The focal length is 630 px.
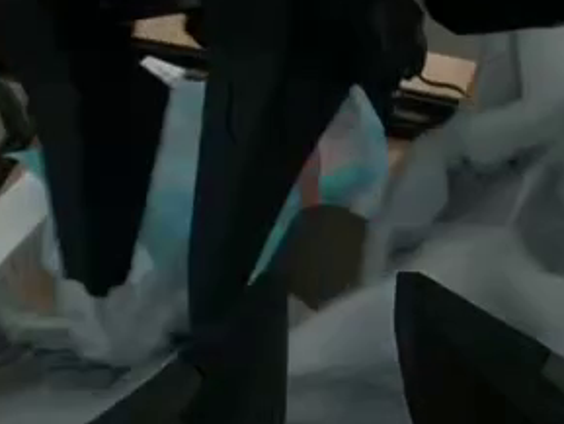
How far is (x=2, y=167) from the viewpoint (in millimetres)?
657

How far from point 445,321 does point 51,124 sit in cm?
10.6

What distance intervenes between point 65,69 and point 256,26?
0.158ft

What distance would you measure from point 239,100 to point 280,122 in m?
0.011

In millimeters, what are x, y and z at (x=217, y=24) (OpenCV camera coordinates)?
(-14, -40, 135)

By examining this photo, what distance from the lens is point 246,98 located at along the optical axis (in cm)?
13.3

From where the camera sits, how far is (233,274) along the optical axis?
14.0 centimetres

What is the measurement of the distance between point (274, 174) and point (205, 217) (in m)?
0.019

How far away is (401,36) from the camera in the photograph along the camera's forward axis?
0.632 metres

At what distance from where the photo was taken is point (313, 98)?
0.147 metres

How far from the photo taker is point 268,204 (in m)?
0.143

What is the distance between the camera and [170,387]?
68mm

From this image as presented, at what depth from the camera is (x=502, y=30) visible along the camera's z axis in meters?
0.159

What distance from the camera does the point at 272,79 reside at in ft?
0.434

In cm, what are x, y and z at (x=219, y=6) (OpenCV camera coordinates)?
(-1.3, -4.4, 13.4)

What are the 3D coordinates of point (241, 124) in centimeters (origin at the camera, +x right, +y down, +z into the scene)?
(-0.9, -1.9, 13.3)
